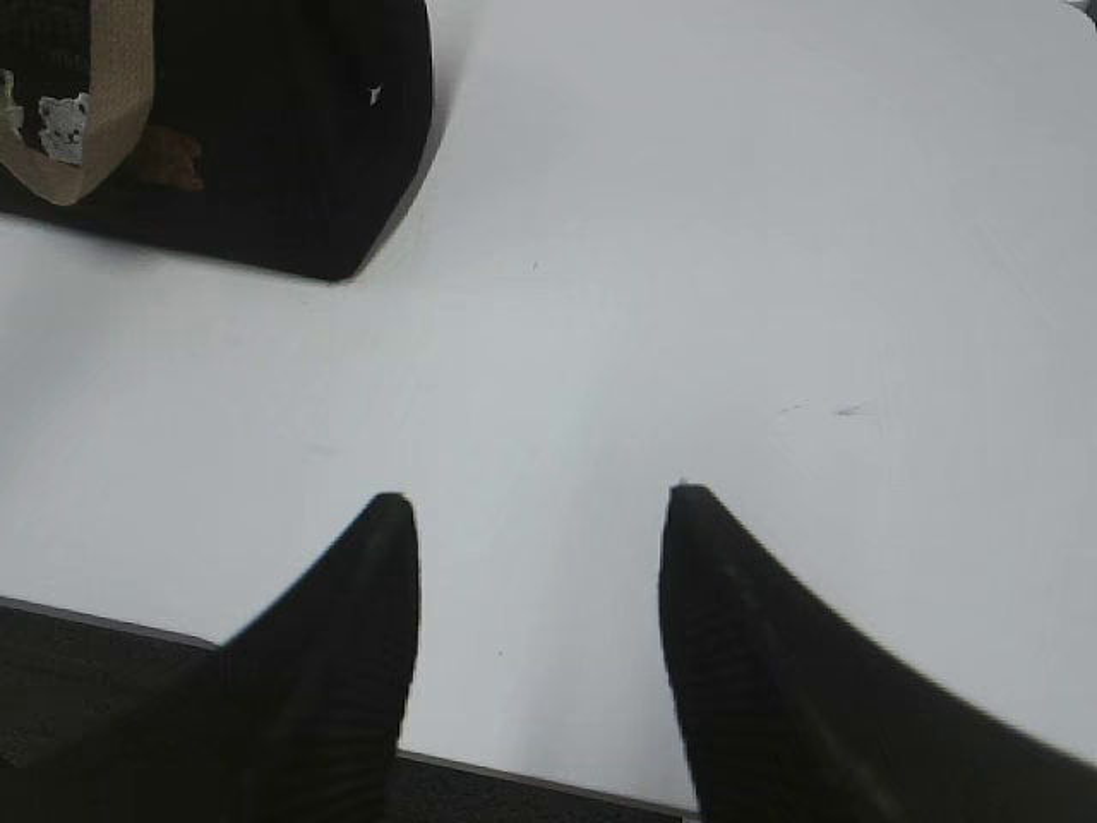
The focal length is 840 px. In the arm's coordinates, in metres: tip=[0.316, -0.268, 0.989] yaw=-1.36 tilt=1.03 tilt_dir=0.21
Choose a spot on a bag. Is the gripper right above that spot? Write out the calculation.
Bag: pixel (259, 139)
Spot straight below the gripper: (530, 795)
Gap right in the picture ≈ -0.118 m
Gap up in the picture ≈ 0.250 m
Picture right, in the arm's axes = (cos(yaw), sin(yaw)) = (cos(-1.36), sin(-1.36)) = (0.209, -0.978)
Picture up, in the arm's axes = (-sin(yaw), cos(yaw)) = (0.978, 0.209)
Move = gap right × picture right + gap up × picture up = -0.118 × (0.209, -0.978) + 0.250 × (0.978, 0.209) = (0.220, 0.168) m
New position = tip + move = (0.316, -0.268) + (0.220, 0.168) = (0.536, -0.100) m
Length of the move = √(0.220² + 0.168²) = 0.277 m
Lined up (within 0.02 m)? 0.277 ≥ 0.02, so no
